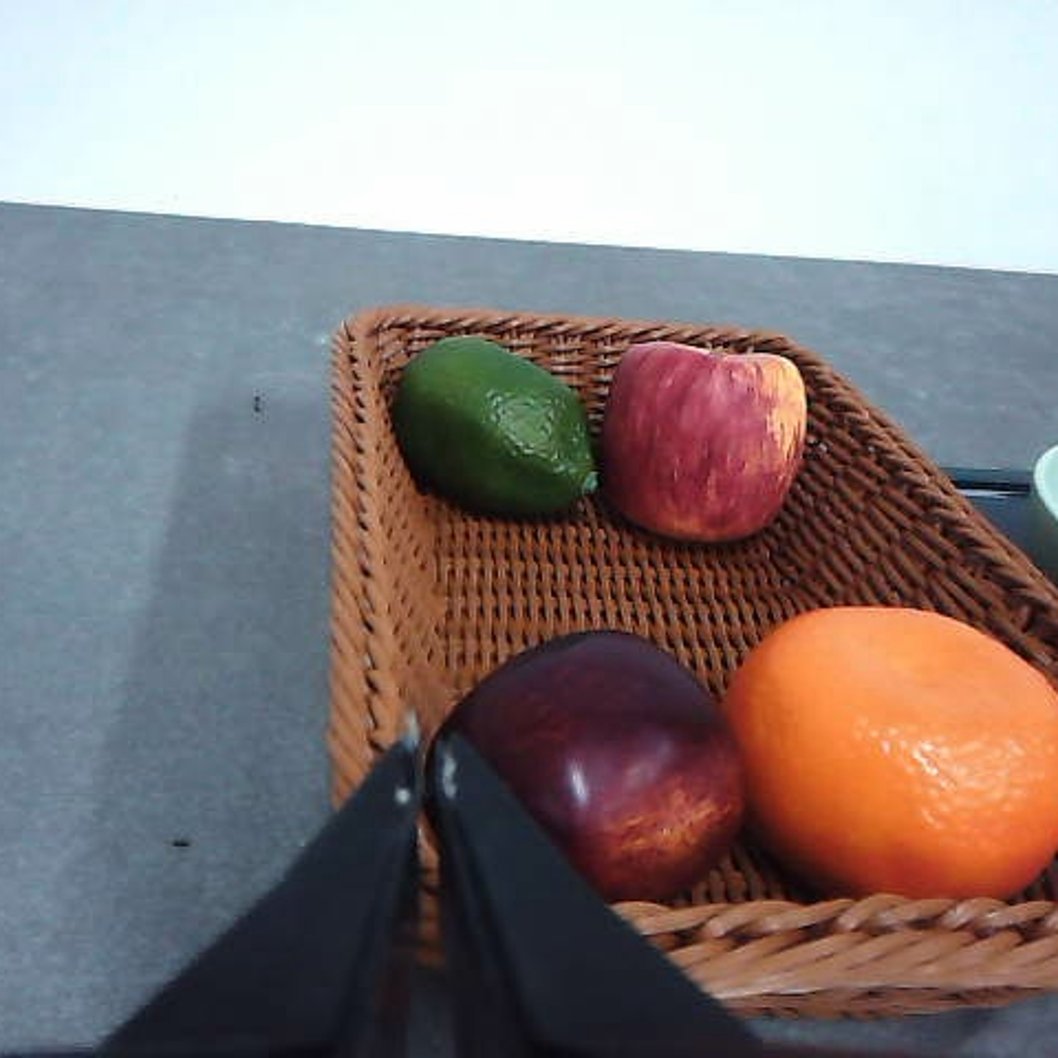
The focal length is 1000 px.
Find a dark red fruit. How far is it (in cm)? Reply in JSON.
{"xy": [605, 759], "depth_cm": 20.0}
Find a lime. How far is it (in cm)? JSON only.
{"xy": [494, 426], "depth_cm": 35.0}
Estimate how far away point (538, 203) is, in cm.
71.0
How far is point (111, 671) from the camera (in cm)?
30.5
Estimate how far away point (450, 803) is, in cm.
10.6
